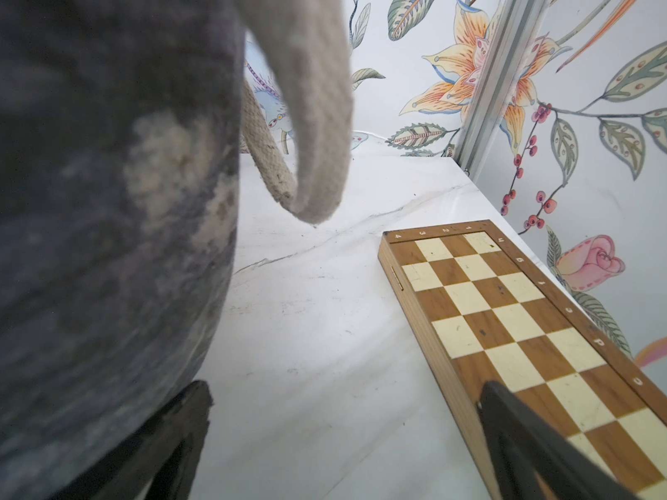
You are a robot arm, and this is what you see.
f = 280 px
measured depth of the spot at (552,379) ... 17.1 centimetres
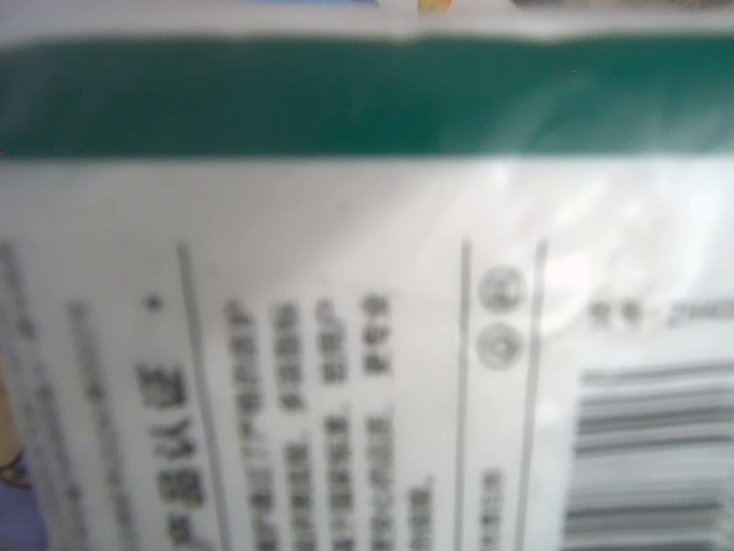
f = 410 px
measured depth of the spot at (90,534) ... 5.6 centimetres
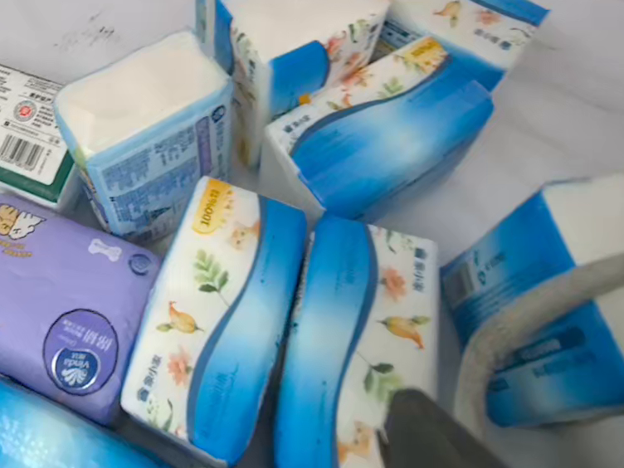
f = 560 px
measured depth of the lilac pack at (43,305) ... 33.0 centimetres
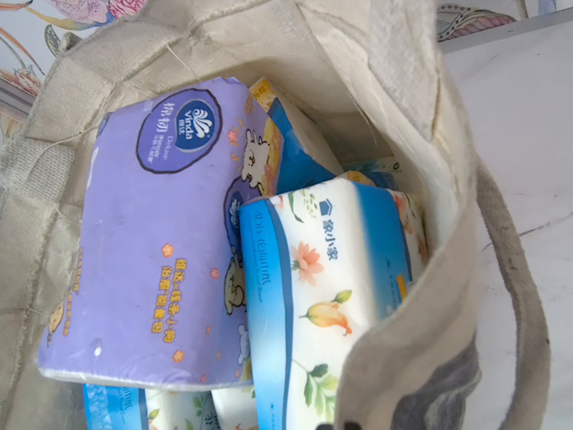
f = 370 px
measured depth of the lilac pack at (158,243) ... 17.1 centimetres
